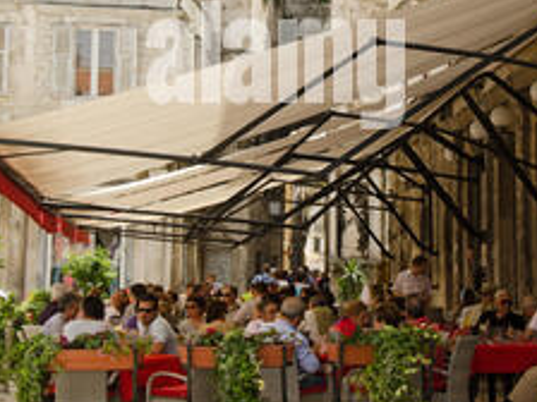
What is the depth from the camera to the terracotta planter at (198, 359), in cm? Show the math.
Edge pixels: (180, 357), (216, 357)
Real span across the view ≈ 27.0 cm
Apparent span = 216 - 180 = 36 px
Focal length ≈ 1500 px
Distance from the camera = focal length × real span / apparent span = 1500 × 27.0 / 36 = 1125.0 cm
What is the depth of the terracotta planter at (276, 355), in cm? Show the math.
Edge pixels: (258, 355), (294, 355)
Real span across the view ≈ 25.8 cm
Apparent span = 294 - 258 = 36 px
Distance from the camera = focal length × real span / apparent span = 1500 × 25.8 / 36 = 1075.0 cm
